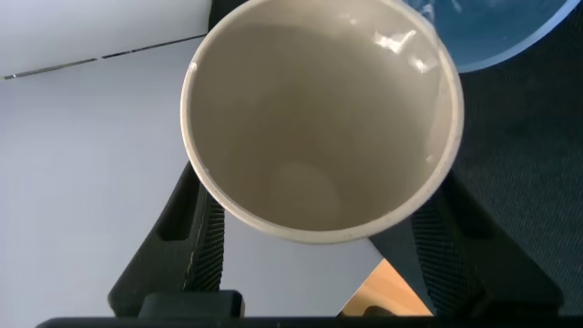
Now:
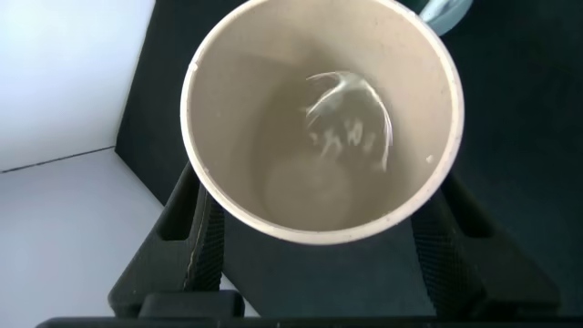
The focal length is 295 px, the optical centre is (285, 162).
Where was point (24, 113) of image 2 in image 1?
out of view
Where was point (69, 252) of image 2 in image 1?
[166, 156]
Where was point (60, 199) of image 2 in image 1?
[152, 95]
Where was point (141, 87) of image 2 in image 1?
out of view
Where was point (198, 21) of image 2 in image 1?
out of view
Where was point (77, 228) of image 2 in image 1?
[172, 128]
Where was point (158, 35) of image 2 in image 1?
out of view
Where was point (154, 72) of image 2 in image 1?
out of view
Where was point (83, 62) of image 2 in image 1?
out of view
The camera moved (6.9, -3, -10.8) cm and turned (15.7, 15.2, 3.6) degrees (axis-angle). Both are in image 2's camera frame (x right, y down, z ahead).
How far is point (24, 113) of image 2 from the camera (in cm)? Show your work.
In image 1: out of view, so can't triangulate
Estimated depth: about 37.3 cm
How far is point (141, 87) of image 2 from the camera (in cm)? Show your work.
In image 1: out of view, so can't triangulate
Estimated depth: about 43.6 cm
